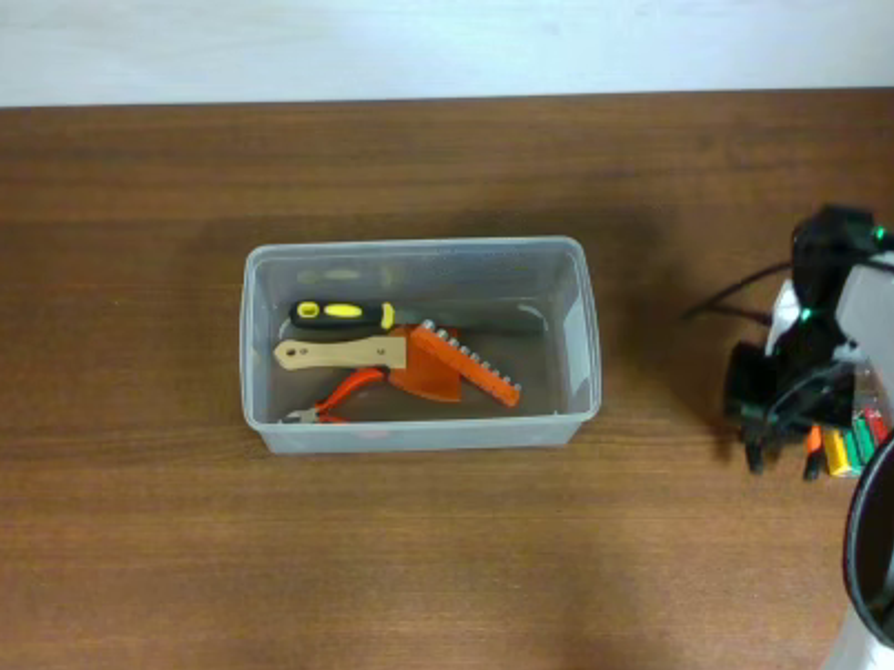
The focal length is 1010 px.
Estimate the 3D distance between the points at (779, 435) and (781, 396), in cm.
5.1
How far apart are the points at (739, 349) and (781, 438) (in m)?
0.083
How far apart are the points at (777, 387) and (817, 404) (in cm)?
3.6
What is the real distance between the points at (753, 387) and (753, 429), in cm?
3.8
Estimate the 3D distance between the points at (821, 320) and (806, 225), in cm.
10.1
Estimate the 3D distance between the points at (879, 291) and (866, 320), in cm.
2.2
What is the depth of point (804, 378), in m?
0.795
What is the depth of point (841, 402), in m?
0.847
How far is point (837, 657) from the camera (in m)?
0.614
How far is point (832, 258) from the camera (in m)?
0.704
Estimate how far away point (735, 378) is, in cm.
85.3
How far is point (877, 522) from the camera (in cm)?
54.7
